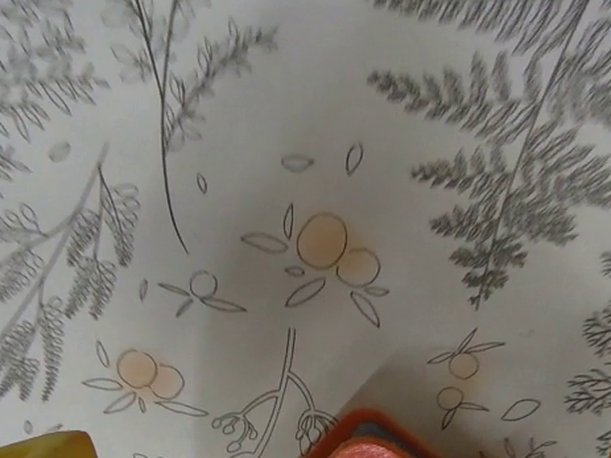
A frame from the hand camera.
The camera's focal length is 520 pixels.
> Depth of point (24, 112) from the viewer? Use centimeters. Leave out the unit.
12.1
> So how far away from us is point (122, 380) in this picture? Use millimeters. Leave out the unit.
131
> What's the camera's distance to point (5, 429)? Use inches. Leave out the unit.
5.5
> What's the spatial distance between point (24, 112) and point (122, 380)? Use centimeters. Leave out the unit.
6.7
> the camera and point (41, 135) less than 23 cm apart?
yes
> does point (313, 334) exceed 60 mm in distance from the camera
yes
